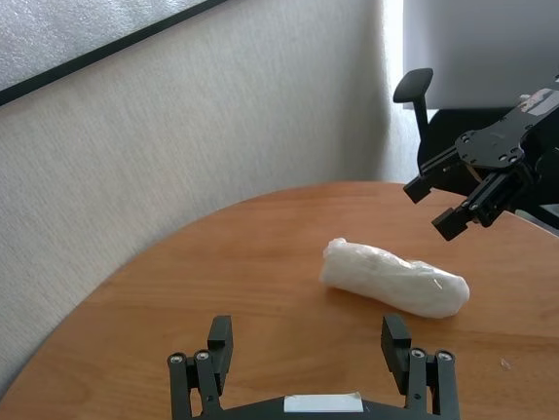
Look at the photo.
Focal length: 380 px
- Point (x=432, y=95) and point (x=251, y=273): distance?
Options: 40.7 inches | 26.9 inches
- 40.7 inches
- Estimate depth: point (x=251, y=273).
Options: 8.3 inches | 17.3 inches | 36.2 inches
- 17.3 inches
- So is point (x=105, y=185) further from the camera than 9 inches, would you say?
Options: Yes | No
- Yes
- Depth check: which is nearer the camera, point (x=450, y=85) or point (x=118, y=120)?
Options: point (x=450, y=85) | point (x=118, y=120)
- point (x=118, y=120)
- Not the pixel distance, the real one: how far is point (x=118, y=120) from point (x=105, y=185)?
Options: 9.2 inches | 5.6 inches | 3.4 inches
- 3.4 inches
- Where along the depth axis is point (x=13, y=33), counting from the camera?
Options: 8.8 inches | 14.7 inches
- 14.7 inches
